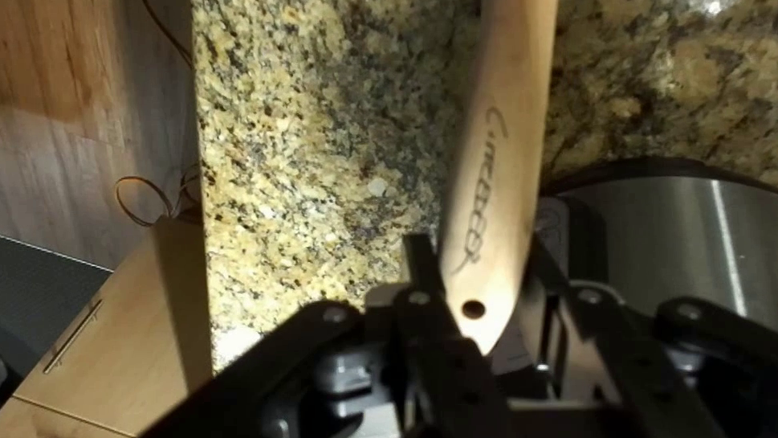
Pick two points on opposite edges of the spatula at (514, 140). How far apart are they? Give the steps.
Actual size ≈ 2.1 cm
Edges: (463, 131), (542, 145)
Size in the image = √((542 - 463)² + (145 - 131)²) = 80 px
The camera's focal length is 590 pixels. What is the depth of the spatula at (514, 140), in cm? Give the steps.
Distance = focal length × actual size / size in the image = 590 × 2.1 / 80 = 15.5 cm
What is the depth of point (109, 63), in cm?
149.7
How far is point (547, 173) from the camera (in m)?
0.356
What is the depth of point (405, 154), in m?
0.374
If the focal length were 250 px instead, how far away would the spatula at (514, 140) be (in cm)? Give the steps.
Distance = focal length × actual size / size in the image = 250 × 2.1 / 80 = 6.6 cm
